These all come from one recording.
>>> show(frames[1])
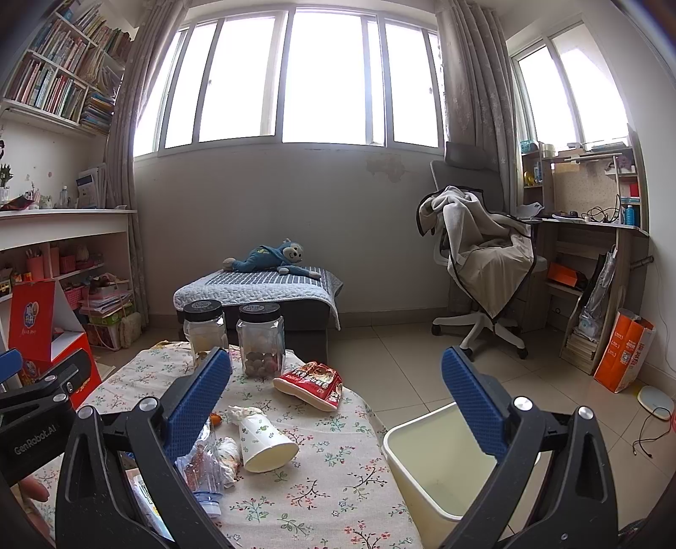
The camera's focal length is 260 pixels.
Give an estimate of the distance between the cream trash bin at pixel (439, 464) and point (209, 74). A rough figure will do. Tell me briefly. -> Roughly 2.1 m.
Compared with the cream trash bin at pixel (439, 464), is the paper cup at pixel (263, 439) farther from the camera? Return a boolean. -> false
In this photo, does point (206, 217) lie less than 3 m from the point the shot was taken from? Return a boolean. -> true
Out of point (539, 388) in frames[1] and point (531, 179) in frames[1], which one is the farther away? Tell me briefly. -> Point (531, 179) in frames[1] is further.
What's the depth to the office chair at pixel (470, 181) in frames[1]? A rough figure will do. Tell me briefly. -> About 1.3 m from the camera.
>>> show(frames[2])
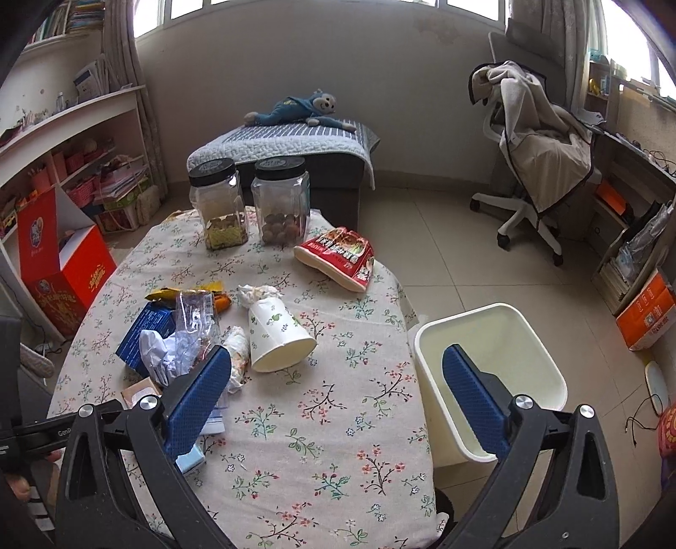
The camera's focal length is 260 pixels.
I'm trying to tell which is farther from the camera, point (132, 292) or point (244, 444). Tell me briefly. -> Probably point (132, 292).
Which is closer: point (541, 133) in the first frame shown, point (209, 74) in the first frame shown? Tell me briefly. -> That's point (209, 74) in the first frame shown.
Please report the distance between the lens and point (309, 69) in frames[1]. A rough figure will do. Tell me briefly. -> Depth: 1.2 m.
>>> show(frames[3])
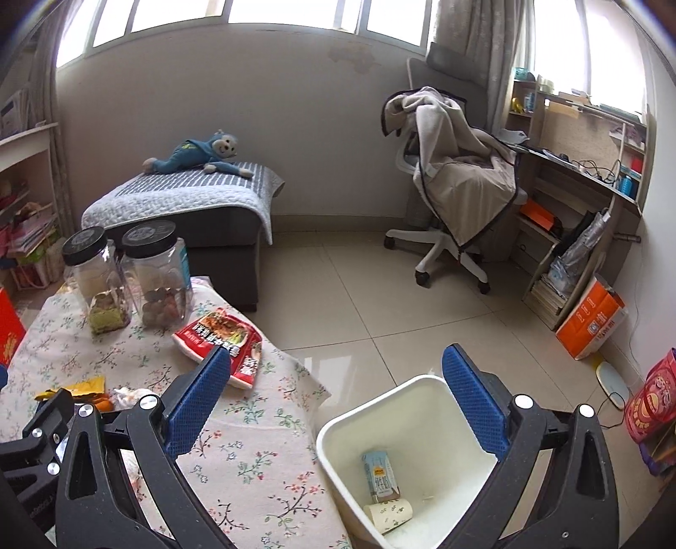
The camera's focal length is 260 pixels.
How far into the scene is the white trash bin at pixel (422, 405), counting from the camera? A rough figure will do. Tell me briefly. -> The camera is 0.4 m from the white trash bin at pixel (422, 405).
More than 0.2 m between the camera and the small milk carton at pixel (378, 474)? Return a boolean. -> true
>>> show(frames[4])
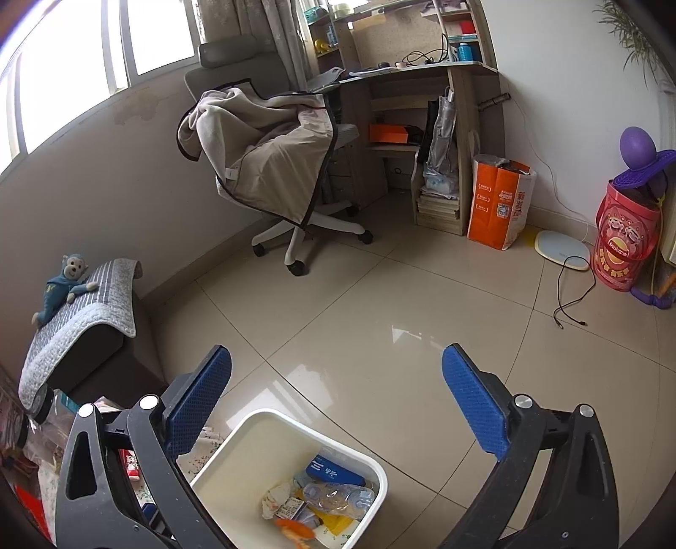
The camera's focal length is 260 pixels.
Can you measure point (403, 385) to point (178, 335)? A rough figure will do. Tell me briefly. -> roughly 0.9 m
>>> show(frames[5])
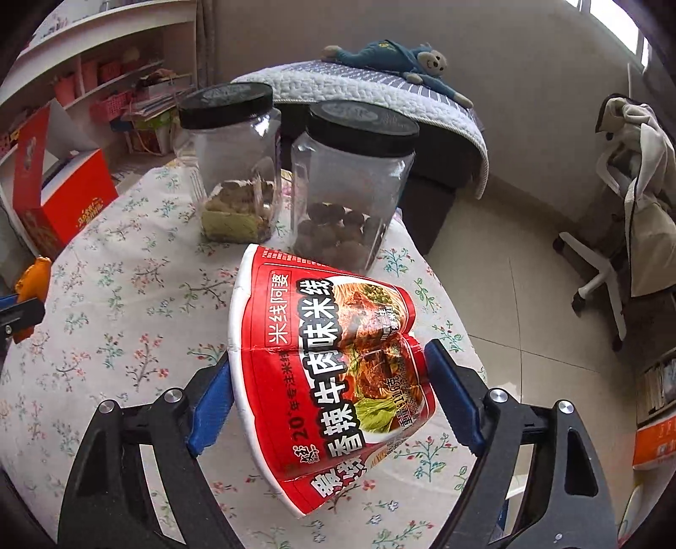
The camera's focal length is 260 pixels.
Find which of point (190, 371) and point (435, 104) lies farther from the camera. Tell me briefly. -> Point (435, 104) is the farther one.
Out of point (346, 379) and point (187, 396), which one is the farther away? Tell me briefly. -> Looks like point (346, 379).
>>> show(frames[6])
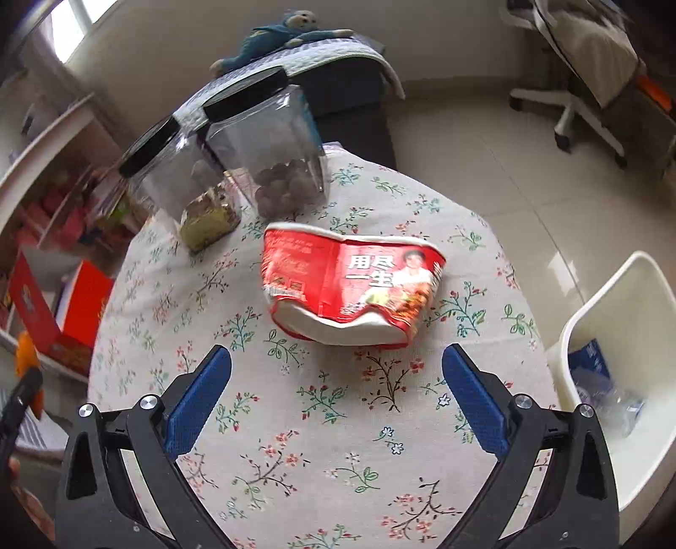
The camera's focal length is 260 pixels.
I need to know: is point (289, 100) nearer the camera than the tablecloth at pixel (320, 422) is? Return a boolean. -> false
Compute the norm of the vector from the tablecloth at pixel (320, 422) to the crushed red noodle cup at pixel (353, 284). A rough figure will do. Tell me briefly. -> My estimate is 0.1 m.
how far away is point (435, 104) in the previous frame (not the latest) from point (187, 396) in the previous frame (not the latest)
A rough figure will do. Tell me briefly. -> Approximately 0.5 m.
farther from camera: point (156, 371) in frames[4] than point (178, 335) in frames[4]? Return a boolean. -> false
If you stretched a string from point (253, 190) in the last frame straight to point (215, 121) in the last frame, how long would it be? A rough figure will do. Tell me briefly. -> Best guess: 0.1 m.
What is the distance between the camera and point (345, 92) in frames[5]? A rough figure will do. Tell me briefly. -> Depth: 0.4 m.
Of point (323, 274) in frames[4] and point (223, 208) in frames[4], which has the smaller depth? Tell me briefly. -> Point (323, 274) in frames[4] is the nearer one.
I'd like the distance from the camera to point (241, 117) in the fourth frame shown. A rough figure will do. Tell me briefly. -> I'd say 0.7 m.
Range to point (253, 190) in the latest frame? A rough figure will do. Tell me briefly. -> The depth is 0.3 m.
